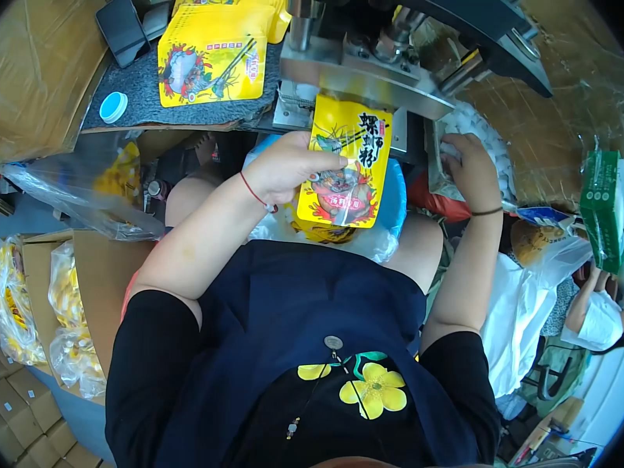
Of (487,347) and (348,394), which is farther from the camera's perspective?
(487,347)

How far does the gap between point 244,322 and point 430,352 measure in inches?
11.53

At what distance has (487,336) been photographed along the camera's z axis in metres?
0.62

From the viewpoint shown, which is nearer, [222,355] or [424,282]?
[222,355]

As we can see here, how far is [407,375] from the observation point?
9.77 inches

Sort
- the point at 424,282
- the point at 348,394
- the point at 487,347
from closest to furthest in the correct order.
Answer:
the point at 348,394 < the point at 424,282 < the point at 487,347

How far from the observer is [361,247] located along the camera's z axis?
574 mm

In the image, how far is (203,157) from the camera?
0.84 metres

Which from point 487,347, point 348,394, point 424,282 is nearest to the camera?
point 348,394

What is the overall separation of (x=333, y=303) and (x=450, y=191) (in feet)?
0.87

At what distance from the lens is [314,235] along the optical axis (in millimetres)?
684

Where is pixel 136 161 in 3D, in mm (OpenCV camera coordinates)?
(-602, -254, 645)

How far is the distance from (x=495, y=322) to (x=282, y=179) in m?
0.84

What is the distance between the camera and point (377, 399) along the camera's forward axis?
0.21 metres

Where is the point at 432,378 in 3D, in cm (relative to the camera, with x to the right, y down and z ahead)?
(16.0, 18.7, 24.6)

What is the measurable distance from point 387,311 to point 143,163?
1.12m

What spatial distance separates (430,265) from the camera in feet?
1.78

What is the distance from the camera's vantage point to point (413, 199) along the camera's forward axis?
3.123 feet

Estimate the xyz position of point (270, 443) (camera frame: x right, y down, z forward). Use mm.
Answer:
(-33, 181, 147)

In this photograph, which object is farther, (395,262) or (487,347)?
(487,347)

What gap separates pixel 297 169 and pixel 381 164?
12.5 centimetres

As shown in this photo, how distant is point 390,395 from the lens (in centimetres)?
21.4

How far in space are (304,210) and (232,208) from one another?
0.09m
